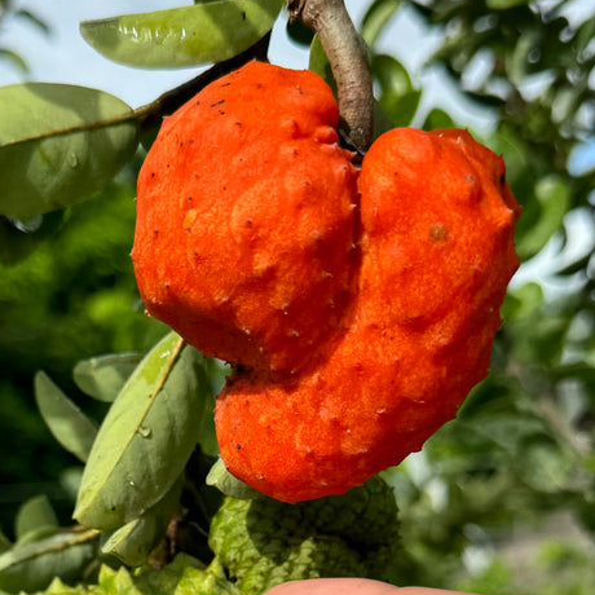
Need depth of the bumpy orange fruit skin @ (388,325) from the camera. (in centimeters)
Roughly 30.4 centimeters.
